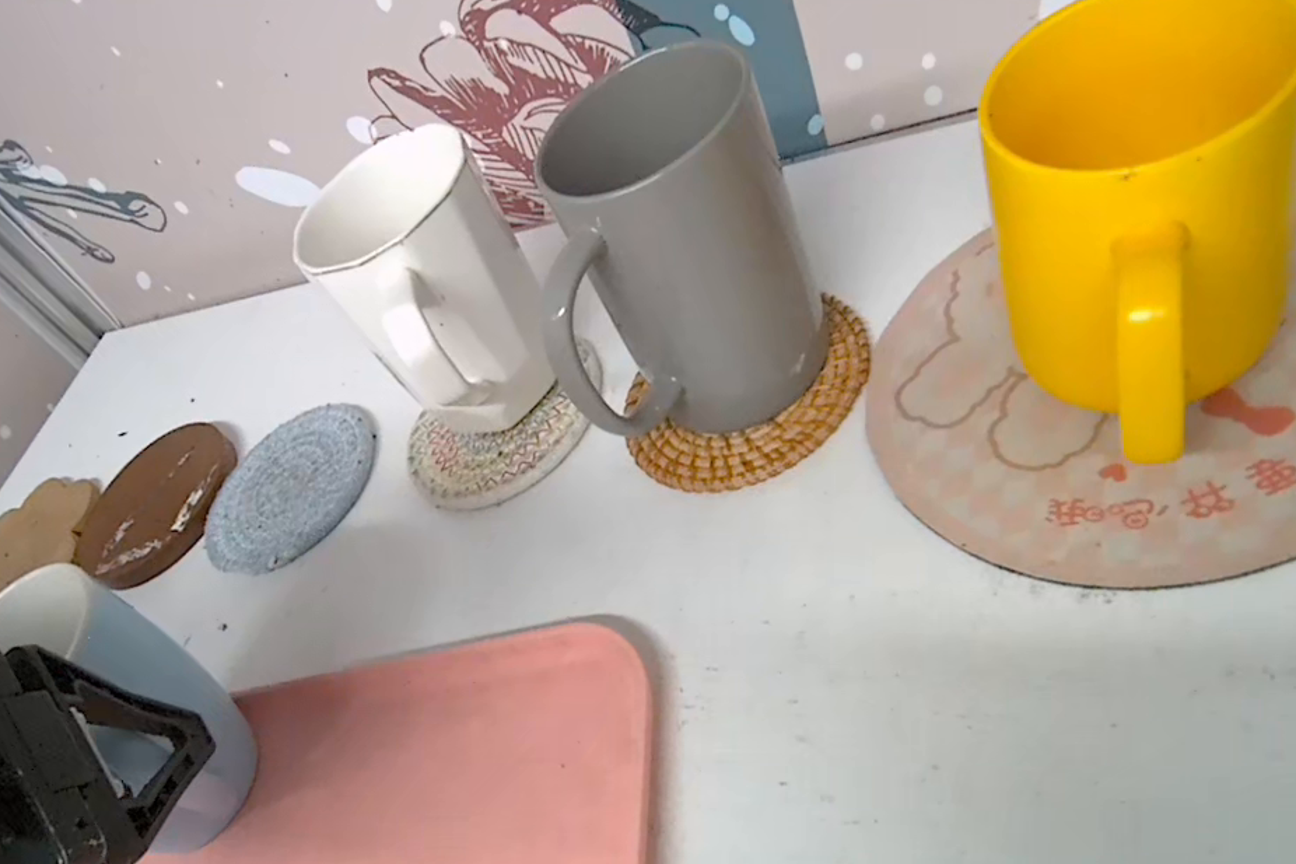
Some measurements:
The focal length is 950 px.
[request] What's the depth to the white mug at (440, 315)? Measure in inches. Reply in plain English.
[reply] From the lens, the white mug at (440, 315) is about 15.2 in away.
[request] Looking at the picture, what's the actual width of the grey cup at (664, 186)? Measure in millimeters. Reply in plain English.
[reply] The true width of the grey cup at (664, 186) is 91 mm.
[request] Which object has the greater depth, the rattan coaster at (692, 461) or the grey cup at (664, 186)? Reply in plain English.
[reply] Comparing how far the rattan coaster at (692, 461) and the grey cup at (664, 186) are from the camera, the farther is the rattan coaster.
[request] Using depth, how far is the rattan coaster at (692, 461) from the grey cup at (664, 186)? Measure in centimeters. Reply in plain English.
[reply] The straight-line distance between the rattan coaster at (692, 461) and the grey cup at (664, 186) is 11.7 cm.
